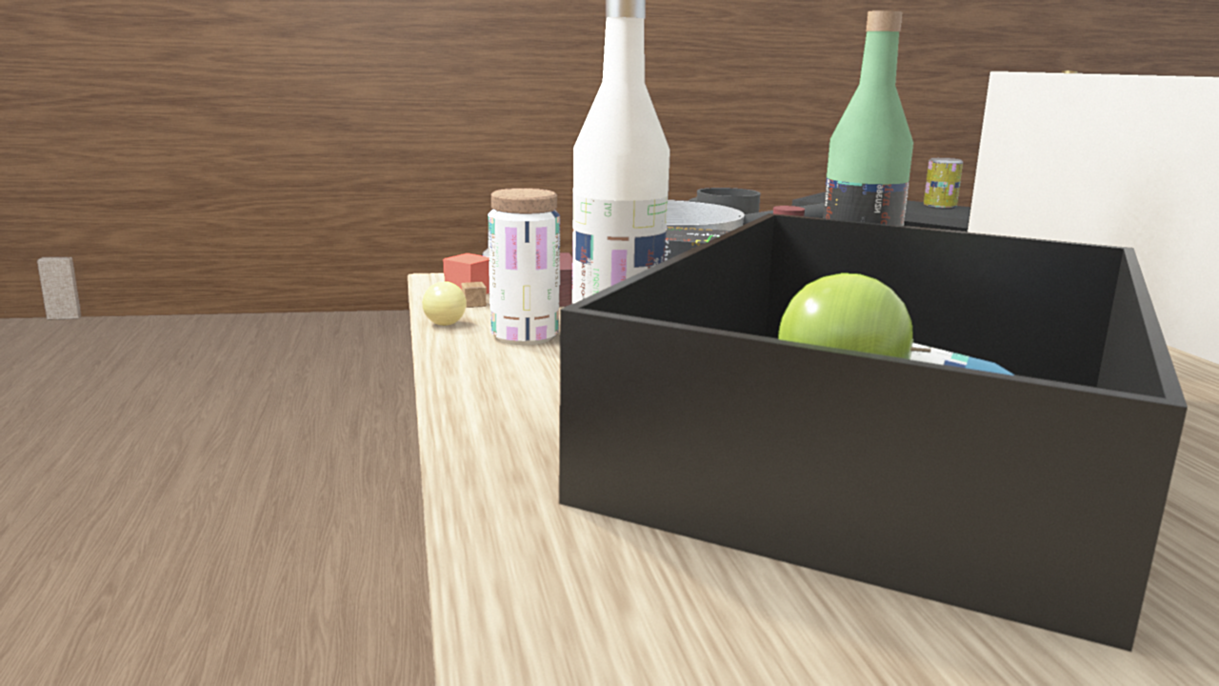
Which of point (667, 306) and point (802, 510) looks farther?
point (667, 306)

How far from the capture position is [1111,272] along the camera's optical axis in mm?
725

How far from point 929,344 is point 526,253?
0.37 m

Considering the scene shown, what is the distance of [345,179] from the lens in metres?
3.57

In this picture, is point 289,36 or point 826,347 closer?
point 826,347

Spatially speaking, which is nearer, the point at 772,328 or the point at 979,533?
the point at 979,533

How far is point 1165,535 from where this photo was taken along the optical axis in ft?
1.70

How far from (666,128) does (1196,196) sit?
2.93 m

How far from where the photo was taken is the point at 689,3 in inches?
140.92

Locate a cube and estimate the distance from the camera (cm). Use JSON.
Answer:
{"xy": [474, 294], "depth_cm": 95.2}

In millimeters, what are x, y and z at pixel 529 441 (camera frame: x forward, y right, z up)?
(624, -56, -68)

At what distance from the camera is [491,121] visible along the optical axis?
3.59m

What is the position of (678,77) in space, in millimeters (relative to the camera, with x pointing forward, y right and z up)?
(3659, 280, 1076)

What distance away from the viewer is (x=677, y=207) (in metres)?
1.08

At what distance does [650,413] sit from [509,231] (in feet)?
1.16

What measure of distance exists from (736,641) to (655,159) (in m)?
0.40

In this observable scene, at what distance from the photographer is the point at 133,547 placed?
1.92 metres

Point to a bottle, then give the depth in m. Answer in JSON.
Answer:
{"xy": [620, 166], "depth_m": 0.688}

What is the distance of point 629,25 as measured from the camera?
68.0cm
